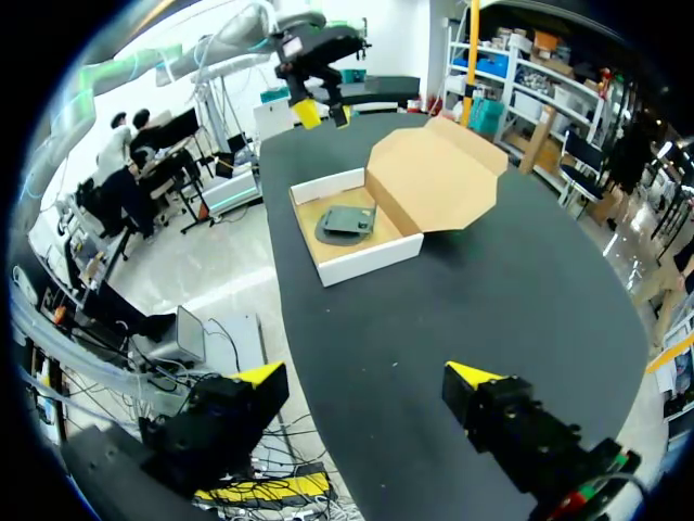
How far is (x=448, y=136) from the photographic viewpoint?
1.019ft

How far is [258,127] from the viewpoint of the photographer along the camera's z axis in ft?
7.10

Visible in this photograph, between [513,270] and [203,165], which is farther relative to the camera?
[203,165]

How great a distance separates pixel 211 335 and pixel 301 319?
0.97 metres

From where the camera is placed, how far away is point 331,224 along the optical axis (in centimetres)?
33.2

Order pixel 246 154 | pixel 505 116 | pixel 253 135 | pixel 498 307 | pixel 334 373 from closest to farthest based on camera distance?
pixel 334 373
pixel 498 307
pixel 246 154
pixel 505 116
pixel 253 135

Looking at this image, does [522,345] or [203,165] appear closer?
[522,345]

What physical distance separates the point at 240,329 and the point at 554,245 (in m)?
1.19

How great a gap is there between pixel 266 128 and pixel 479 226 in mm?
2964

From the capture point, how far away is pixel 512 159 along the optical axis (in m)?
1.95

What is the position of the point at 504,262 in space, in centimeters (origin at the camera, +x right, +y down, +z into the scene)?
(22.6, -2.6, 31.1)

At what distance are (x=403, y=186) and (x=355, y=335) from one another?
9.21 inches

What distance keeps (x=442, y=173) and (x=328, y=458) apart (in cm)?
98.4

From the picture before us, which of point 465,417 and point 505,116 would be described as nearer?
point 465,417

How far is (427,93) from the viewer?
8.335 feet

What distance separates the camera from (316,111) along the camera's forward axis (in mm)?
221

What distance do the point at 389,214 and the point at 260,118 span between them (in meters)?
2.85

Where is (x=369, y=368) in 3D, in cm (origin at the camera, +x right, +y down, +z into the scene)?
(0.7, 9.8, 23.5)

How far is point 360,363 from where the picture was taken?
0.783 ft

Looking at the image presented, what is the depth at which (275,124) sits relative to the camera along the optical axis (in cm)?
224.0

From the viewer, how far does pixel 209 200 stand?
138.3cm

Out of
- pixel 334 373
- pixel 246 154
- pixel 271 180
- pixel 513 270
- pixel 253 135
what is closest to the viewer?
pixel 334 373

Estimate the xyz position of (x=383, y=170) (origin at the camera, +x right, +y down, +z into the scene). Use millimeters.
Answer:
(36, -186, 362)
